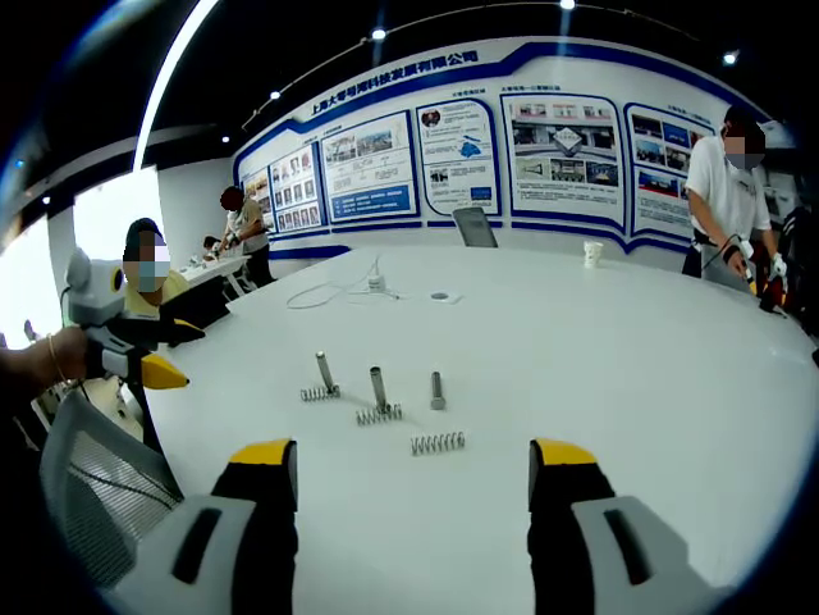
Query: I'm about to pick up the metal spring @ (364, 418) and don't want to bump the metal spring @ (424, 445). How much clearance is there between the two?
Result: 3.8 centimetres.
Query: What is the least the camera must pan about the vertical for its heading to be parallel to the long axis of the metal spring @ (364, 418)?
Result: 85 deg.
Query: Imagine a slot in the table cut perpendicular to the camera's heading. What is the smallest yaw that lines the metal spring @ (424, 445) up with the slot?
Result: 2 deg.
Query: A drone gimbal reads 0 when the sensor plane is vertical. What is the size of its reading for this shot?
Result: 22 deg.
